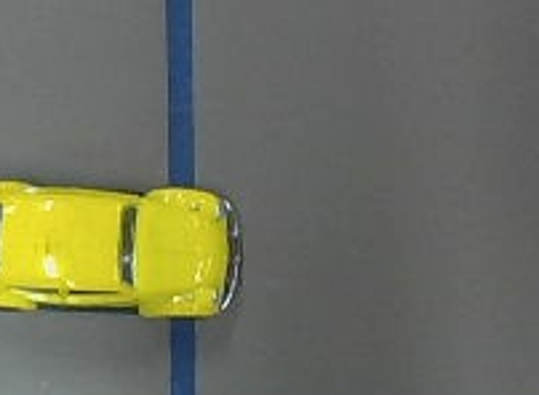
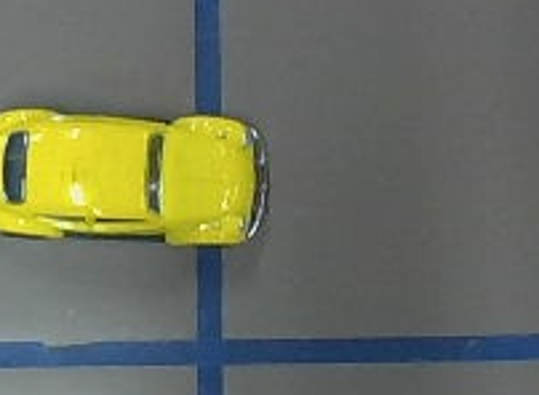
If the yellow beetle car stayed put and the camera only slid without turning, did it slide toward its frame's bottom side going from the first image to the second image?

yes

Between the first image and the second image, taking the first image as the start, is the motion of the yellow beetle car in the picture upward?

yes

